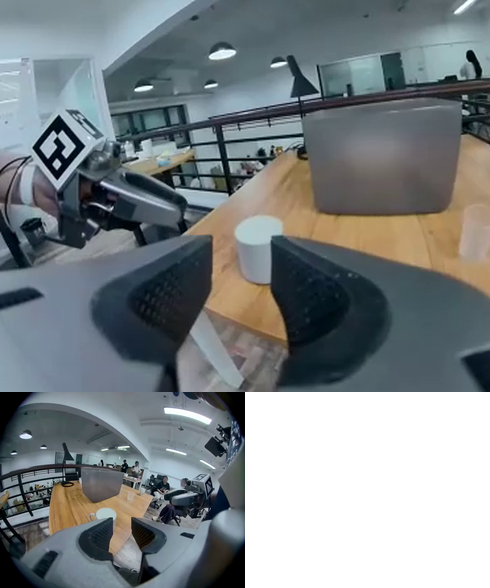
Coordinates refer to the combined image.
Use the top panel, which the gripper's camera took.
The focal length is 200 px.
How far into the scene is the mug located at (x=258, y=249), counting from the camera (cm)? Estimated at 31.1cm.
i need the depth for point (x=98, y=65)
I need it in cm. Its depth is about 217.4cm.
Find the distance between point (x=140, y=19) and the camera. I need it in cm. 156.6cm or so.
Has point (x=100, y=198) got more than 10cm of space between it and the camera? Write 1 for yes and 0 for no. 1
